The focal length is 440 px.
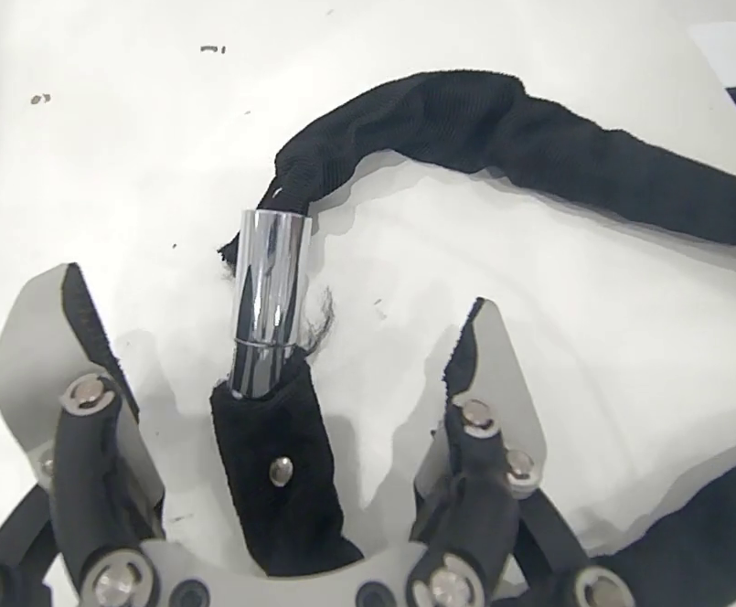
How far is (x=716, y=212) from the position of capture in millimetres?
153

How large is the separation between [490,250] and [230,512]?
118 millimetres

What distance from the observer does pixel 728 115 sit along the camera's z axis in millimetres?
189

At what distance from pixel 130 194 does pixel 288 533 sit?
13.1 cm

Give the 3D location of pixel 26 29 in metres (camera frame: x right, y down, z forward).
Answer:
(-0.166, -0.136, 0.181)

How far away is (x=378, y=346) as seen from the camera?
0.143 meters

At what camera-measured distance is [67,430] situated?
7.0 centimetres

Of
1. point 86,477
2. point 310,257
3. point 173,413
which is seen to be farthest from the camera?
point 310,257

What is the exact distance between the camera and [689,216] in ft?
0.506

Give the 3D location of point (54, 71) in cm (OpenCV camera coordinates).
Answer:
(-14.2, -10.7, 17.2)

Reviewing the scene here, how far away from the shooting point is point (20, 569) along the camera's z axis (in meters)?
0.061

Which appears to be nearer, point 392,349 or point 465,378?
point 465,378

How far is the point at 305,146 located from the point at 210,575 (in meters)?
0.122

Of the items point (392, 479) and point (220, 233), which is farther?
point (220, 233)

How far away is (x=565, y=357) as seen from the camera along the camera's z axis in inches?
5.79

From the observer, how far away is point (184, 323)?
0.455ft

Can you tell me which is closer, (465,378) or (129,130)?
(465,378)

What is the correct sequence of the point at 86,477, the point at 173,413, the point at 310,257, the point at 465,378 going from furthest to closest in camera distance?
the point at 310,257
the point at 173,413
the point at 465,378
the point at 86,477

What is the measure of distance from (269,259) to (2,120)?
15.9 cm

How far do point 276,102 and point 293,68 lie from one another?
0.020 meters

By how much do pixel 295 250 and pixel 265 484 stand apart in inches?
2.37

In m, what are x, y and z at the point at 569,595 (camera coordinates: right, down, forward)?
(0.032, 0.047, 0.074)

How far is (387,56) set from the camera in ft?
0.612
